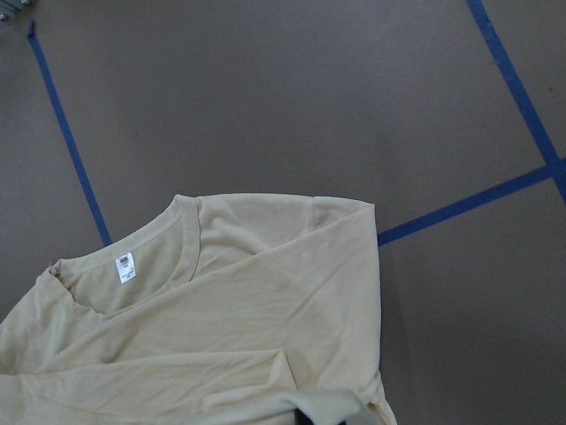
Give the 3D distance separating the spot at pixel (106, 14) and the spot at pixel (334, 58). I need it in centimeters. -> 24.5 cm
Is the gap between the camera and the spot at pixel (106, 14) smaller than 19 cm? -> No
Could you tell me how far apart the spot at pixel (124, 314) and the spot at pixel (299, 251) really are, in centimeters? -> 19.1 cm
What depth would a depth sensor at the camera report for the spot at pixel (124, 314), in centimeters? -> 40.6 cm
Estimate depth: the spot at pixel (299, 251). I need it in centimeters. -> 36.0 cm
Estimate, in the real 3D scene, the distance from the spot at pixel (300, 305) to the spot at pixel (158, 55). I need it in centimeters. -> 27.7 cm
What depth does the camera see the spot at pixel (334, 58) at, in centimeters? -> 35.9 cm
